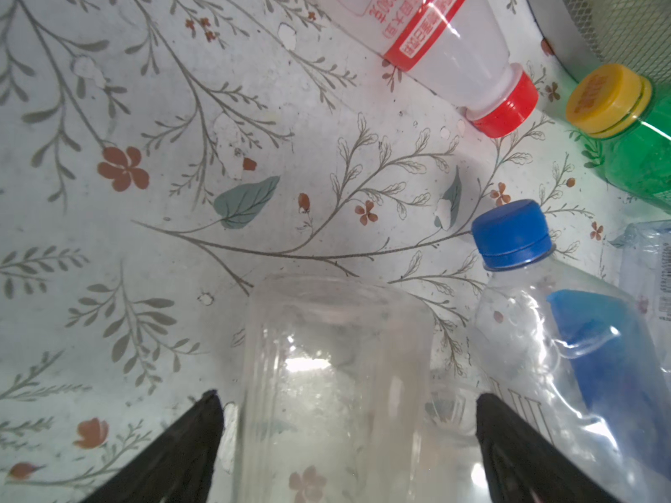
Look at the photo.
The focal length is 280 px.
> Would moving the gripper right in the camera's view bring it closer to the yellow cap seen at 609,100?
yes
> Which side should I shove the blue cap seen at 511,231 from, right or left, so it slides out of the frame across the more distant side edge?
right
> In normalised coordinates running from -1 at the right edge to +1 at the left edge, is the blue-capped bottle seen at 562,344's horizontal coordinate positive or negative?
negative
